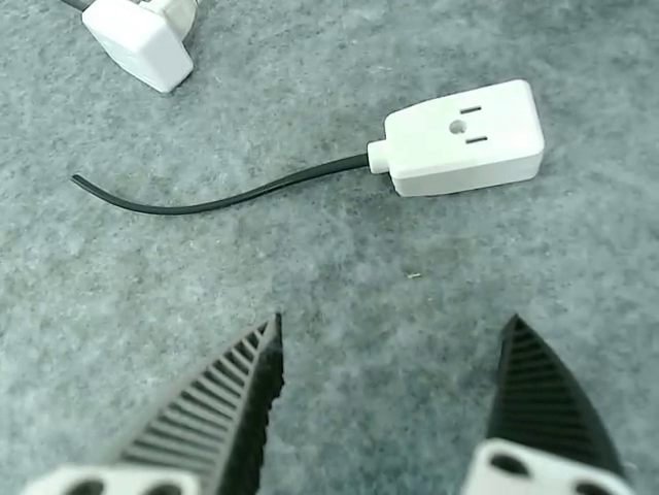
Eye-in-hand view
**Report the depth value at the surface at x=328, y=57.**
8.0 in

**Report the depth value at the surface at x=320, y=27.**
8.3 in

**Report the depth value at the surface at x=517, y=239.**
6.2 in

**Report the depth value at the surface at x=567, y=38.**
7.1 in

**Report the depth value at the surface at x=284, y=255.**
6.8 in

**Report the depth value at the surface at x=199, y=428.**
3.3 in

